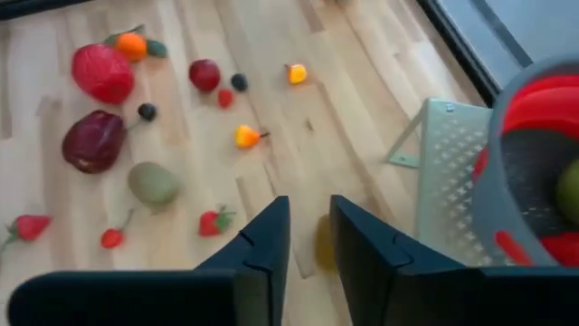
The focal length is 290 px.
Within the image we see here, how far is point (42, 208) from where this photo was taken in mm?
393

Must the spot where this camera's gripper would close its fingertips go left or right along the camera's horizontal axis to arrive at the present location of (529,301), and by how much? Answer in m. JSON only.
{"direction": "right", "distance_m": 0.020}

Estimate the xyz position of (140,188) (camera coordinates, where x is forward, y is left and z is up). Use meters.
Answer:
(0.360, 0.181, -0.034)

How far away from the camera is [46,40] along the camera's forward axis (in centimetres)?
49.3

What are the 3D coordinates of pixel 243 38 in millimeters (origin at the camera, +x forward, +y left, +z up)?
(497, 74, 207)

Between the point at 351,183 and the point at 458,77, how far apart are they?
0.26 metres

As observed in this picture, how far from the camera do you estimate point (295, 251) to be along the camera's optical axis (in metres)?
0.38

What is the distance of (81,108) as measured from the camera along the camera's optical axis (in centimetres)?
44.7

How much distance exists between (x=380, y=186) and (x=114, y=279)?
40.2 cm

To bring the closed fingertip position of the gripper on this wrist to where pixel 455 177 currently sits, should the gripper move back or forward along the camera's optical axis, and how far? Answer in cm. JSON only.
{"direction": "forward", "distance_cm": 16.1}

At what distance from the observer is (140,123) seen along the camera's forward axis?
0.44 m

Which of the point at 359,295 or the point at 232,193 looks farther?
the point at 232,193

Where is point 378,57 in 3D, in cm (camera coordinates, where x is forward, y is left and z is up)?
(48.5, -15.0, 17.1)

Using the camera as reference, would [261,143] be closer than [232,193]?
No

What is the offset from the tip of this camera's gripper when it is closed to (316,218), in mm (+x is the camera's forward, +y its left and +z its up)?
(282, -27, -58)

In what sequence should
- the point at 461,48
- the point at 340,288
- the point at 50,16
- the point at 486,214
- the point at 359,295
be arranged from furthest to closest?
1. the point at 50,16
2. the point at 461,48
3. the point at 340,288
4. the point at 486,214
5. the point at 359,295

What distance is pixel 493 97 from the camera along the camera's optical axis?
44.2 cm

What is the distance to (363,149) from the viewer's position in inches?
16.80

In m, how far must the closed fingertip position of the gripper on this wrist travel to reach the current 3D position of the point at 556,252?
0.23

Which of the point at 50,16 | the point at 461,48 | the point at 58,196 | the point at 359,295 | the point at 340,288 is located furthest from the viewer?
the point at 50,16

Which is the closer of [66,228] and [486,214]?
[486,214]

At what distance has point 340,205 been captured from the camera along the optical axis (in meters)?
0.10

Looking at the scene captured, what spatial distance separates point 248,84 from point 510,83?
1.126ft

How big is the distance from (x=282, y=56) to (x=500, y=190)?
383 millimetres

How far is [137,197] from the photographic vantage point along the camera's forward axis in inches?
14.40

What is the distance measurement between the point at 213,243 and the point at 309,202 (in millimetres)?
136

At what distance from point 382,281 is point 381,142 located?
0.39m
